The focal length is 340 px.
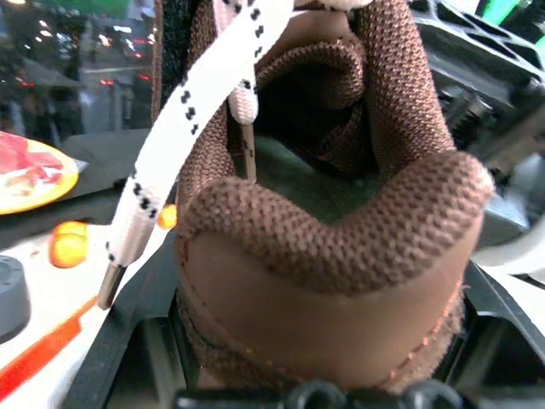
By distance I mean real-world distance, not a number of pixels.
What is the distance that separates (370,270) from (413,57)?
0.132ft

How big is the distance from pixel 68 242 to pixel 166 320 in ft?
1.446

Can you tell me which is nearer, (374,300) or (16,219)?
(374,300)

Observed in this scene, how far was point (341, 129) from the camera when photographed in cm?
7.5

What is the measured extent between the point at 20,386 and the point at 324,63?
1.010ft

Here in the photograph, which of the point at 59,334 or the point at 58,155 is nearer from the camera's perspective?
the point at 59,334

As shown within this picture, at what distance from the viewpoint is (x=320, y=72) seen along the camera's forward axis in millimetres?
67

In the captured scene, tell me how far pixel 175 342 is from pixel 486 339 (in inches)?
2.39

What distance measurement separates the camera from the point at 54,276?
1.340 ft

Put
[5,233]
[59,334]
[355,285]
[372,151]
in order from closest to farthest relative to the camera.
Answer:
[355,285] < [372,151] < [59,334] < [5,233]

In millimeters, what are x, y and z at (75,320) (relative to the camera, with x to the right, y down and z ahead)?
(-165, 99, 278)

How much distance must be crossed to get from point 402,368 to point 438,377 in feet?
0.037

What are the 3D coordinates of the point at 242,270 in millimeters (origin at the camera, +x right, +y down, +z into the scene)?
(-5, 11, 55)

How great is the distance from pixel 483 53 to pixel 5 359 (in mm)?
415

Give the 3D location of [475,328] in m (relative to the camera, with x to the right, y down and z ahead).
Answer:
(0.040, 0.024, 0.064)

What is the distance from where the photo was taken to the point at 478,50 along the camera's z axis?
87mm

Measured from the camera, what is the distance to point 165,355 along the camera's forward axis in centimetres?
6.4

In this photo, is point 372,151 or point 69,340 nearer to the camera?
point 372,151

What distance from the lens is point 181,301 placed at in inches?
2.50

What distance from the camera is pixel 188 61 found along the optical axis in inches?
2.33

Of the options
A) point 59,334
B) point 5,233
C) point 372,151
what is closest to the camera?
point 372,151

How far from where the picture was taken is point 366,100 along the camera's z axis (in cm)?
6.7

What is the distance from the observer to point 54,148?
1.485 ft
